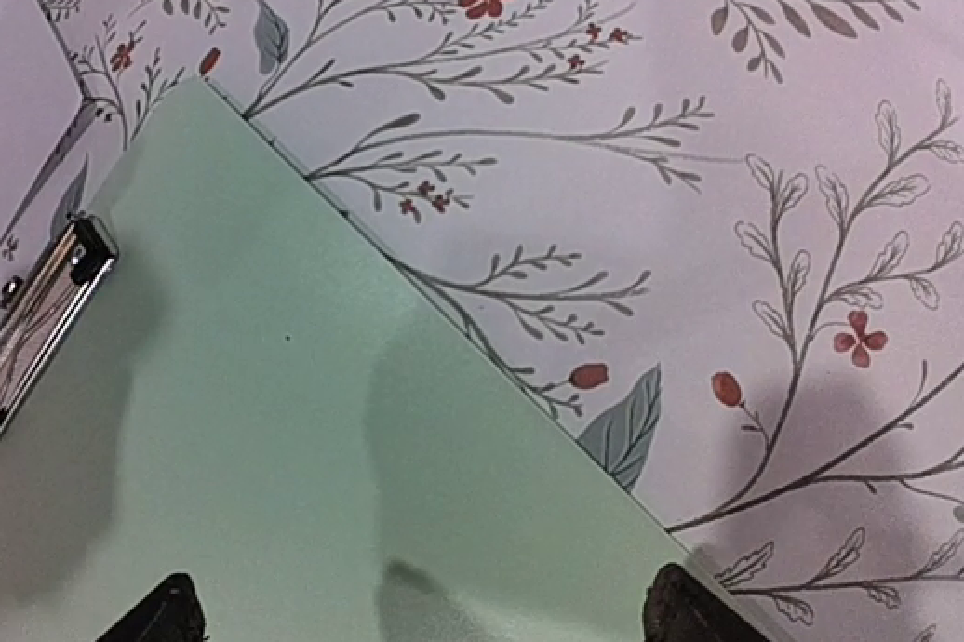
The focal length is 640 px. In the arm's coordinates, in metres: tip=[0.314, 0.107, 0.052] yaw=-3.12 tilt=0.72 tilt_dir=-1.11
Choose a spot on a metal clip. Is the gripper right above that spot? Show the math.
Metal clip: pixel (71, 267)
Spot straight below the gripper: (493, 552)
Gap right in the picture ≈ -0.136 m
Gap up in the picture ≈ 0.079 m
Picture right, in the arm's axes = (cos(yaw), sin(yaw)) = (cos(-3.12), sin(-3.12)) = (-1.000, -0.022)
Picture up, in the arm's axes = (-sin(yaw), cos(yaw)) = (0.022, -1.000)
Move = gap right × picture right + gap up × picture up = -0.136 × (-1.000, -0.022) + 0.079 × (0.022, -1.000) = (0.138, -0.076) m
New position = tip + move = (0.314, 0.107) + (0.138, -0.076) = (0.452, 0.031) m
Length of the move = √(0.138² + (-0.076)²) = 0.158 m
Lined up (within 0.02 m)? 0.158 ≥ 0.02, so no
